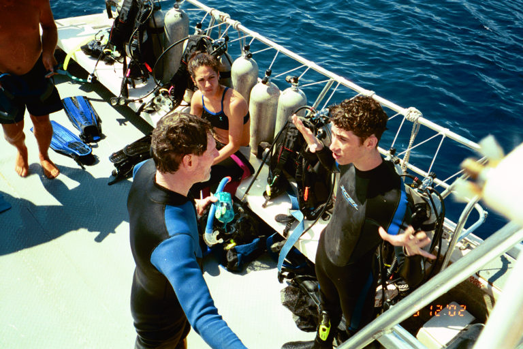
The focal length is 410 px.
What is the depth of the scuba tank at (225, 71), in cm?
397.9
